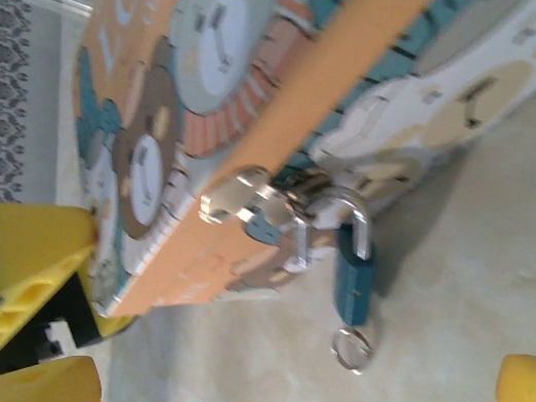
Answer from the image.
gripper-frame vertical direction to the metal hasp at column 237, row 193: up
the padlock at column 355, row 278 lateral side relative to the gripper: right
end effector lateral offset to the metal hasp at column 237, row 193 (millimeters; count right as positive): -14
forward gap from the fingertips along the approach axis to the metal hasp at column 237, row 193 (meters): 0.020
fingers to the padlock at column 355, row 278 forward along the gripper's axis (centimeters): 3.3
